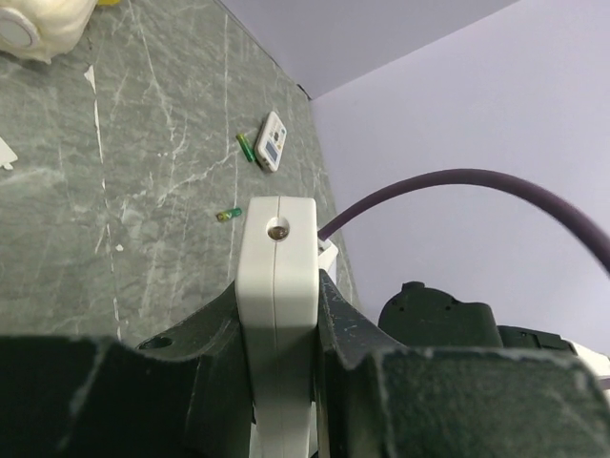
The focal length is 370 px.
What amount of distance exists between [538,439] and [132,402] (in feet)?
0.13

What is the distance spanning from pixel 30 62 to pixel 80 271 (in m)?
0.17

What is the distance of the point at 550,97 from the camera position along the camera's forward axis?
73.9cm

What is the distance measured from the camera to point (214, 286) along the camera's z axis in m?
0.40

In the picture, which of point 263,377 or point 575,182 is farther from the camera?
point 575,182

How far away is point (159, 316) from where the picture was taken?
326mm

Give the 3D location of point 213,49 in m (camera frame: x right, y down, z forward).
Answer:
(-0.138, -0.279, 0.568)

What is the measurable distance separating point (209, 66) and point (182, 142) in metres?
0.17

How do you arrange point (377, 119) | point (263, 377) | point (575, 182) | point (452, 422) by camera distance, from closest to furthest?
1. point (452, 422)
2. point (263, 377)
3. point (575, 182)
4. point (377, 119)

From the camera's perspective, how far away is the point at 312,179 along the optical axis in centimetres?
78.4

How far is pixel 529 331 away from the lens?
0.28 meters

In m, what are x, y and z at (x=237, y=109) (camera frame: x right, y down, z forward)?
(-0.103, -0.190, 0.579)

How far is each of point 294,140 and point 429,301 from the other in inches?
23.30

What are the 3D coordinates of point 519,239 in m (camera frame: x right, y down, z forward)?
(0.427, 0.017, 0.732)

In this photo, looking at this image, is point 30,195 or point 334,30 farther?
point 334,30

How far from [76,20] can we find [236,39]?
449mm

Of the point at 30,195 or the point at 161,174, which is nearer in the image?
the point at 30,195

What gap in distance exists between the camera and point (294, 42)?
0.79 m

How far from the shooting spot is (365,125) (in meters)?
0.90

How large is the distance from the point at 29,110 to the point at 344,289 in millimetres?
601

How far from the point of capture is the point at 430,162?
82.6 cm

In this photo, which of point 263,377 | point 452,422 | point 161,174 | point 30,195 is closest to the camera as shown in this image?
point 452,422

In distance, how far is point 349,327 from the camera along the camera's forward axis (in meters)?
0.09
